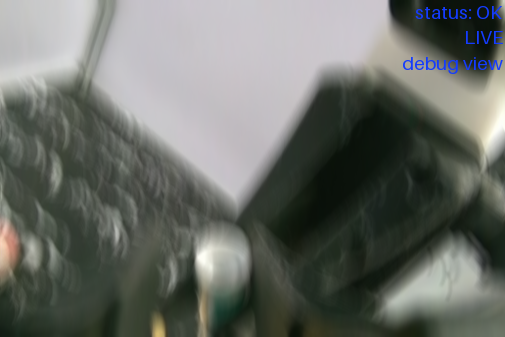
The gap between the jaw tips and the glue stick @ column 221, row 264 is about 1.8 cm.
